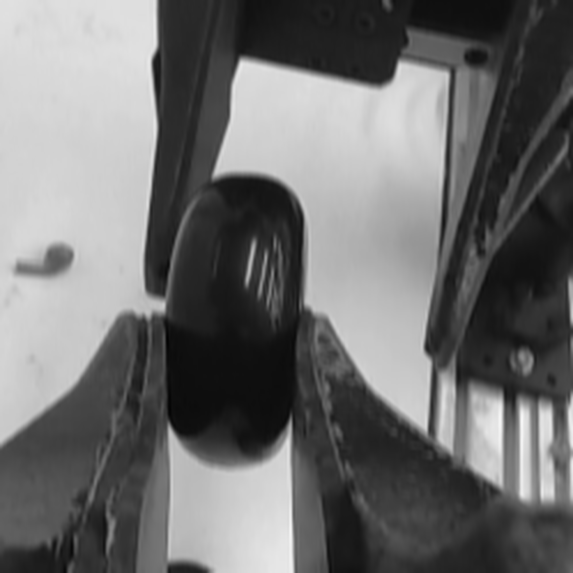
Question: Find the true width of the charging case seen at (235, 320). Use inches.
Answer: 0.8 inches

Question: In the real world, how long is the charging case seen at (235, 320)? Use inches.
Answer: 1.8 inches

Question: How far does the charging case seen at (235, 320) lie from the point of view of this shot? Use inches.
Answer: 5.2 inches

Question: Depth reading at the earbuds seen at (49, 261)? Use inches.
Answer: 19.4 inches

